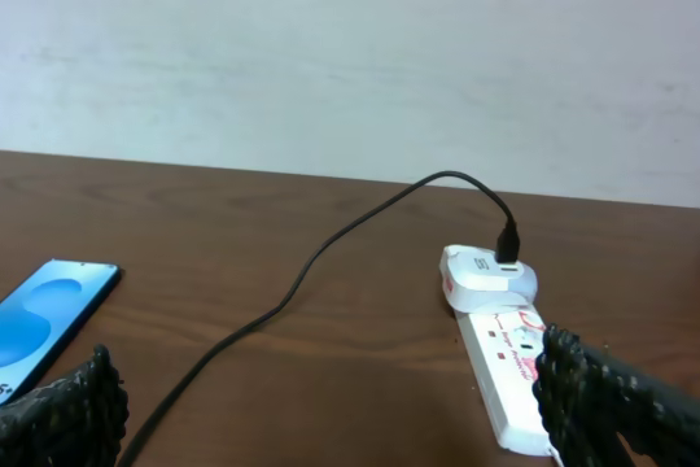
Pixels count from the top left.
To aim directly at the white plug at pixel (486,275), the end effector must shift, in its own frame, down.
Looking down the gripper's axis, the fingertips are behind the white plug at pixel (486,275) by 21.5 cm.
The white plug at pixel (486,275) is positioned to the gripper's right.
